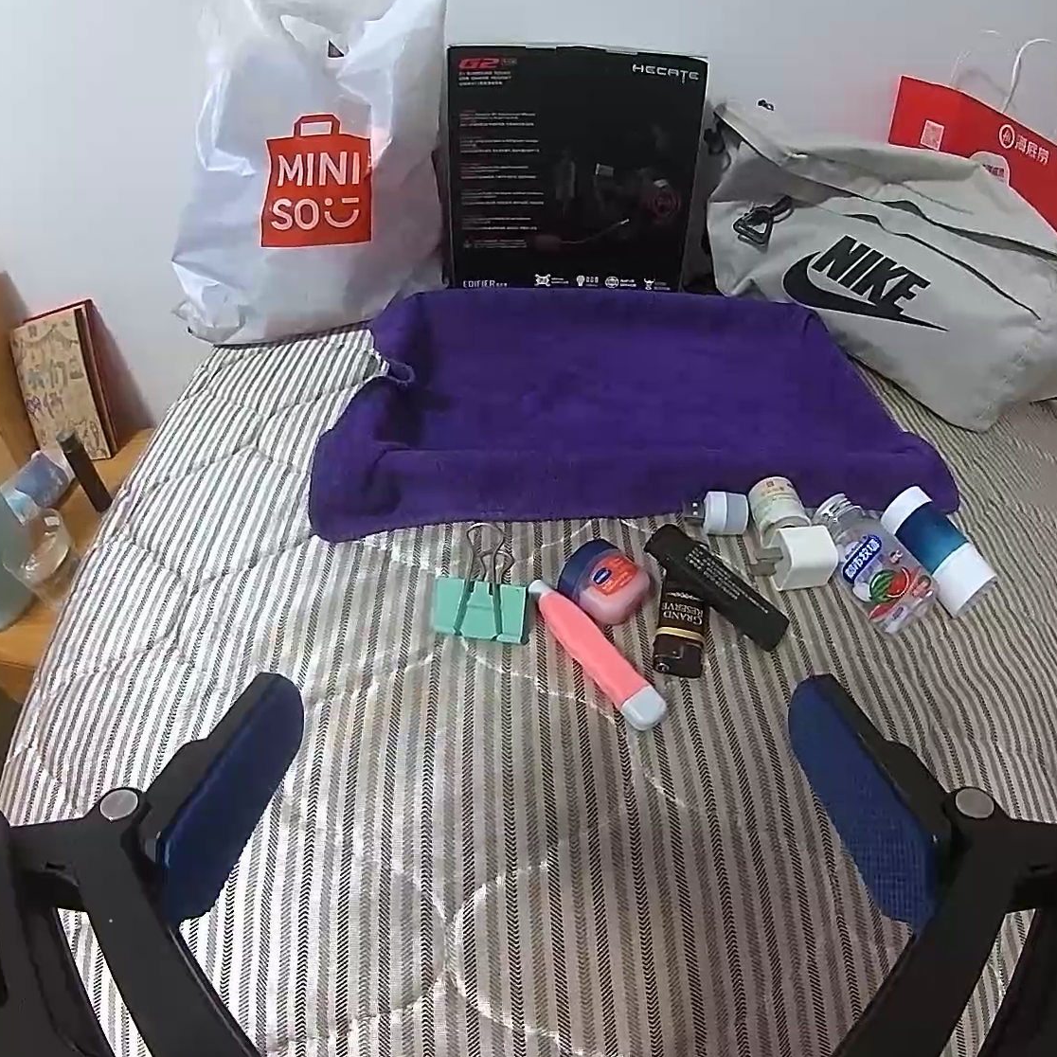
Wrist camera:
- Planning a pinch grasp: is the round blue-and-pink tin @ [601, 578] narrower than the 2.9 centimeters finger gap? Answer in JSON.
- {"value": false}
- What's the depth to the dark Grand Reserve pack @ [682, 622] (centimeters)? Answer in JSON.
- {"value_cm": 25.9}
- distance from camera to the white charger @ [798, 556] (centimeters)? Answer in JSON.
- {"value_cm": 26.8}
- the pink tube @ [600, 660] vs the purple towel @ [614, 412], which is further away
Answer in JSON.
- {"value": "purple towel"}
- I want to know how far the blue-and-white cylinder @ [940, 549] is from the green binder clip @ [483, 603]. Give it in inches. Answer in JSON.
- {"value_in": 9.7}
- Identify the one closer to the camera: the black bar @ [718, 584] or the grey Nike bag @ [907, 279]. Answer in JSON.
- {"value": "black bar"}
